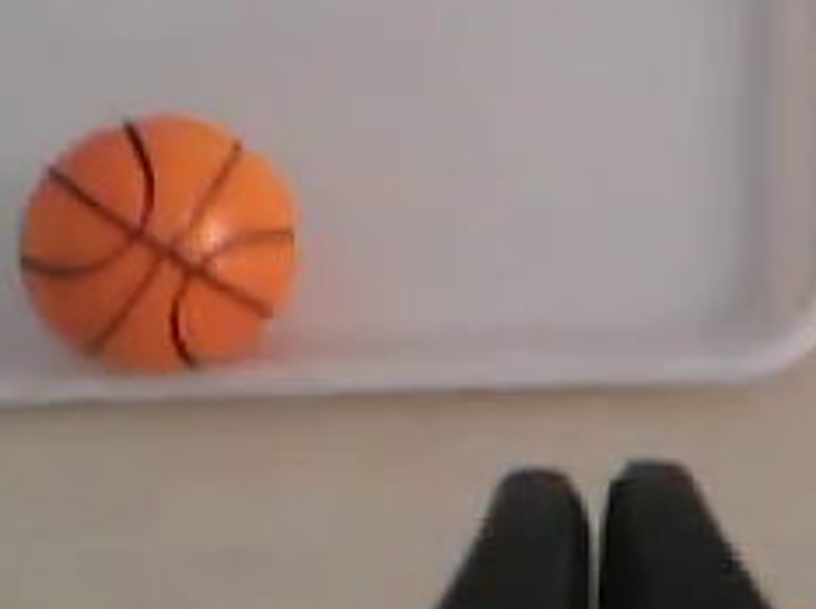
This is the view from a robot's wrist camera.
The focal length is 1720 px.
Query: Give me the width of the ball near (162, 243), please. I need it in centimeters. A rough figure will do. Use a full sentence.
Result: In reality, the ball near (162, 243) is 6 cm wide.
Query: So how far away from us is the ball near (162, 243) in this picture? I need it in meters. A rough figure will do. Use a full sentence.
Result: Measured from the camera, the ball near (162, 243) is 0.36 m away.
